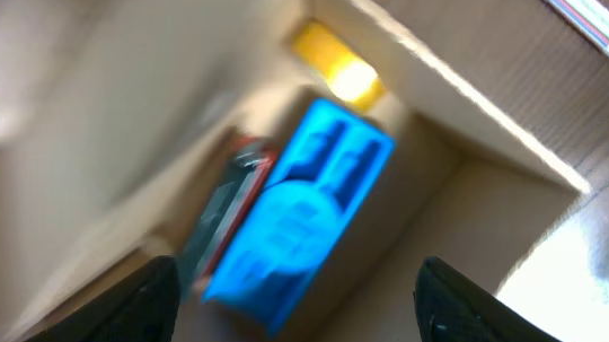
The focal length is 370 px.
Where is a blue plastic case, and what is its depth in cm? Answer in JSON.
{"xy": [325, 174], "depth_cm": 21.1}
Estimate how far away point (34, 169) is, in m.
0.189
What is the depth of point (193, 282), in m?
0.224
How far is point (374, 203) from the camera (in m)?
0.235
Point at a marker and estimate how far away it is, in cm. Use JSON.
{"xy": [588, 17], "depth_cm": 20.2}
